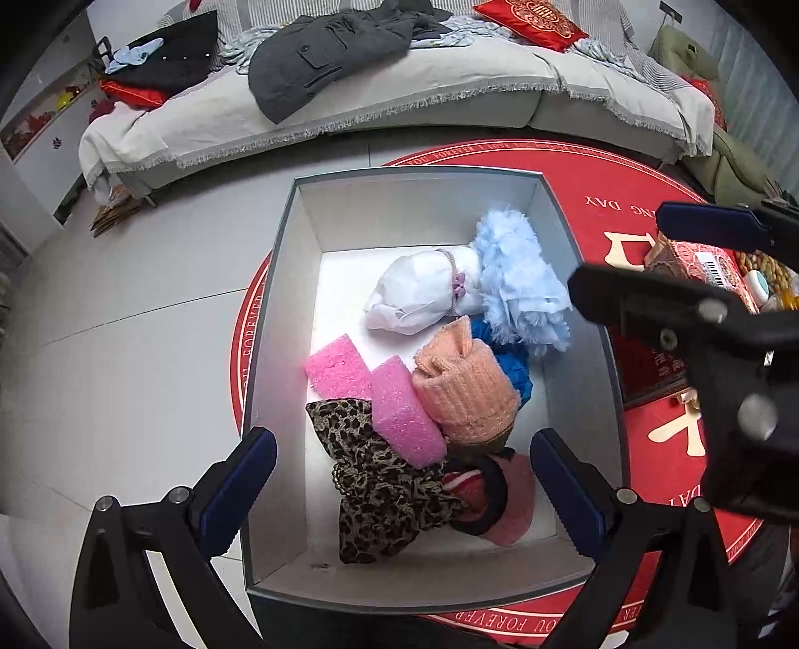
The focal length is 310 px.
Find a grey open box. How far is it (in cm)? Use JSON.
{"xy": [280, 280], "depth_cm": 19.2}
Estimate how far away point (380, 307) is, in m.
0.218
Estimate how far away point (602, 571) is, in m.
0.039
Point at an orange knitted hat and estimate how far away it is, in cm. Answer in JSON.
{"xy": [464, 385], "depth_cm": 15.9}
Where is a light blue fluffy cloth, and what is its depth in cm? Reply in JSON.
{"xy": [520, 285], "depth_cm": 17.8}
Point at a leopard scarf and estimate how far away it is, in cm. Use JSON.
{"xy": [380, 484], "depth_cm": 16.7}
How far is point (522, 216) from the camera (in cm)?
23.4
